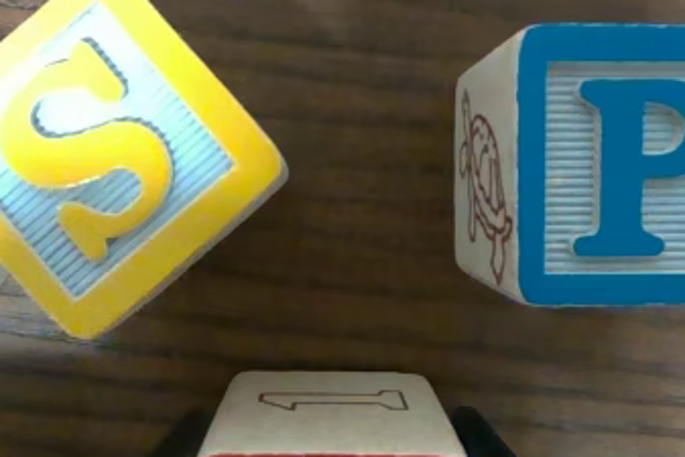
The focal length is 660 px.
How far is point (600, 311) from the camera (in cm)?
10.1
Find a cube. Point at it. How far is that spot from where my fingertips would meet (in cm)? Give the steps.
Where the fingertips would meet: pixel (312, 449), depth ≈ 9.5 cm
Cube: pixel (623, 143), depth ≈ 6.9 cm
Forward = object depth - fingertip depth = 6.9 - 9.5 = -2.6 cm
Right of the fingertips ≈ 3.3 cm
Down from the fingertips ≈ -4.1 cm
Distance = sqrt(forward^2 + right^2 + down^2) = sqrt((-2.6)^2 + 3.3^2 + (-4.1)^2) = 5.9 cm
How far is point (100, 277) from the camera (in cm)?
7.0
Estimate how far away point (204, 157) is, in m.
0.07
